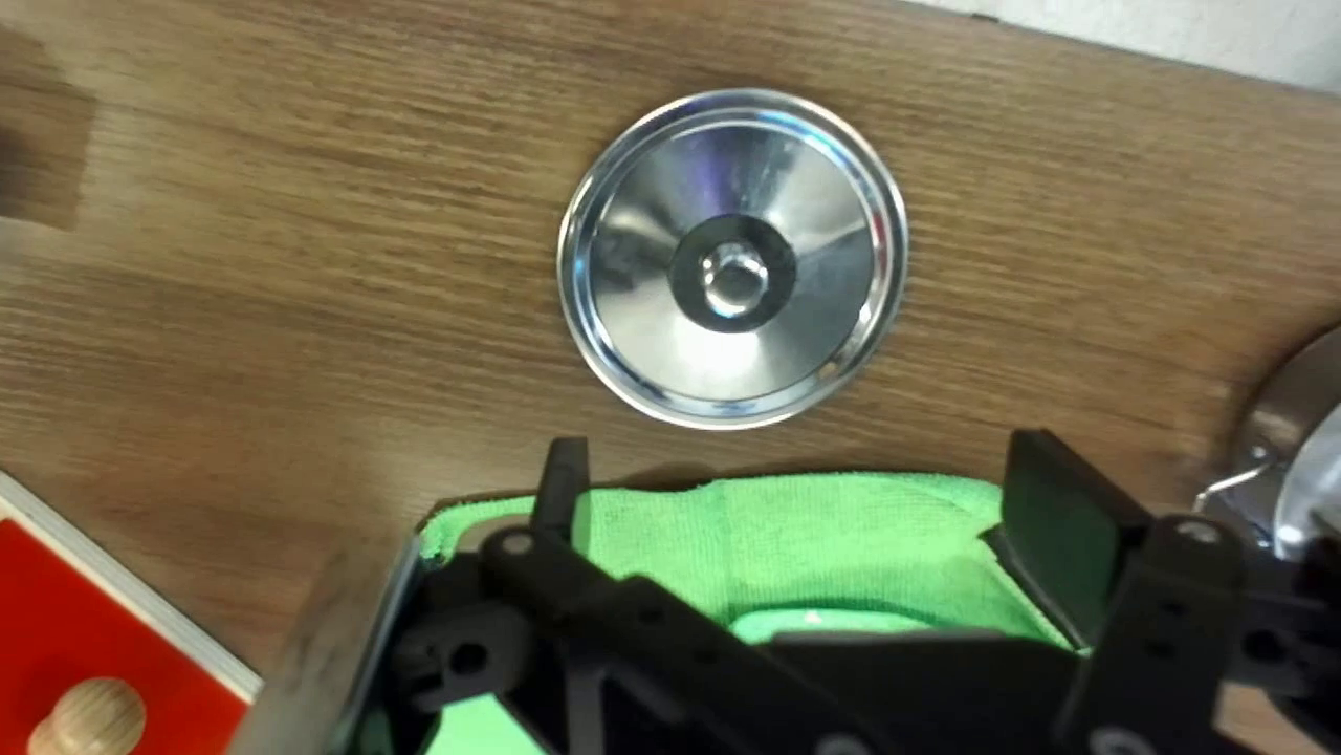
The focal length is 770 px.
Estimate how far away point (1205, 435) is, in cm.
25.0
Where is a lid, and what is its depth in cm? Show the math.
Position in the image: (733, 237)
Endpoints: (558, 259), (906, 259)
Span in pixels = 906 - 558 = 348 px
Real span ~ 9.8 cm
Distance = focal length * real span / span in pixels = 770 * 9.8 / 348 = 21.7 cm
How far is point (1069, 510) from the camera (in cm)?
12.9
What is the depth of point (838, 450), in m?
0.249
